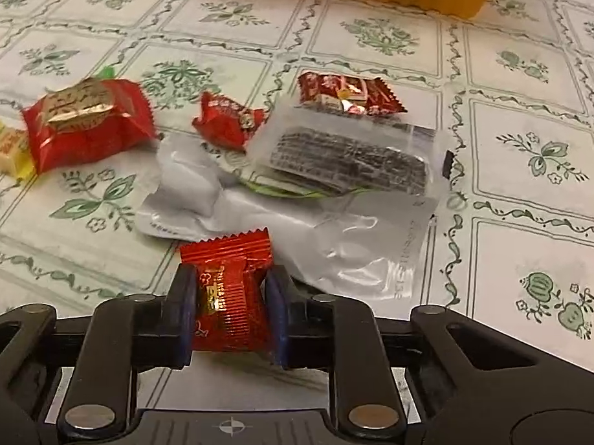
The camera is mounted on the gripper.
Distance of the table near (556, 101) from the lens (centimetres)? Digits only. 24.4
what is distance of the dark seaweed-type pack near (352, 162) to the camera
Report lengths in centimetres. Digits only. 19.4
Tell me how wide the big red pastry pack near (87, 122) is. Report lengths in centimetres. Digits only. 3.9
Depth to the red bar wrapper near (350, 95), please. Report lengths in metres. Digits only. 0.229
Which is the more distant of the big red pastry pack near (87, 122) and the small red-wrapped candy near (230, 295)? big red pastry pack
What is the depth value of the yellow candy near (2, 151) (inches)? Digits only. 8.7
